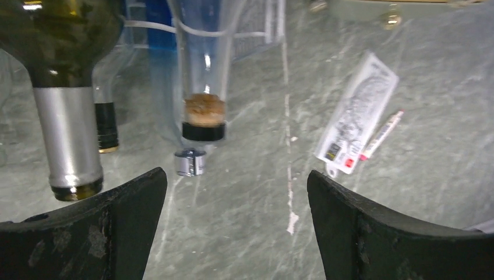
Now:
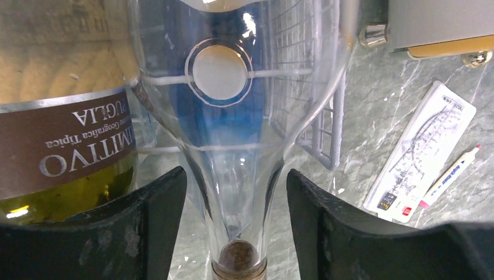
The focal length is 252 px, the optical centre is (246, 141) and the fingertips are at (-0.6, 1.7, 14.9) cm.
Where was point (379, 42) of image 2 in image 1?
[321, 7]
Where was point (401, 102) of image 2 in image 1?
[340, 65]
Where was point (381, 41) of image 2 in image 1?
[322, 6]
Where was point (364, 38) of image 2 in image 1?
[310, 3]
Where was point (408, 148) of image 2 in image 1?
[348, 105]
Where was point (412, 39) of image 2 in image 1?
out of view
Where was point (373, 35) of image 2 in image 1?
[316, 1]
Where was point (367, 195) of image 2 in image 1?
[316, 145]
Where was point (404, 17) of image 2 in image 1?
out of view
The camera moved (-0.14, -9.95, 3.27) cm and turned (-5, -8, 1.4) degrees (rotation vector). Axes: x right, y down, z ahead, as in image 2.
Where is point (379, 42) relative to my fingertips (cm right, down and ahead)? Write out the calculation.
In image 1: (321, 7)
Lens distortion: small
Without the rotation = (321, 7) rotated by (5, 8, -1.4) degrees = (363, -34)
Disparity in y = -34 − 42 = -76 px
Pixels from centre = -34 − 141 = -175 px
Depth = (focal length × move down − pixels from centre × move ahead) ÷ disparity = (252 × (-9.95) − (-175) × 3.27) ÷ (-76) = (-2507.4 − (-572.25)) ÷ (-76) = -1935.15 ÷ (-76) = 25.5 cm
Right of the camera ≈ 13.6 cm
Down from the camera ≈ -10.1 cm
Offset = (right, down, depth) − fingertips = (13.6, -10.1, 25.5) − (-0.6, 1.7, 14.9) = (14.2, -11.8, 10.6) cm
Would the fingertips close on that exact spot? no
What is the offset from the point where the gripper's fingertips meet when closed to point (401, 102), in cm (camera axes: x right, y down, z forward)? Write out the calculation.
In image 1: (340, 65)
Lens distortion: small
Without the rotation = (340, 65) rotated by (5, 8, -1.4) degrees = (384, 31)
Disparity in y = 31 − 102 = -71 px
Pixels from centre = 31 − 141 = -110 px
Depth = (focal length × move down − pixels from centre × move ahead) ÷ disparity = (252 × (-9.95) − (-110) × 3.27) ÷ (-71) = (-2507.4 − (-359.7)) ÷ (-71) = -2147.7 ÷ (-71) = 30.2 cm
Right of the camera ≈ 18.7 cm
Down from the camera ≈ -4.7 cm
Offset = (right, down, depth) − fingertips = (18.7, -4.7, 30.2) − (-0.6, 1.7, 14.9) = (19.3, -6.4, 15.3) cm
Would the fingertips close on that exact spot? no
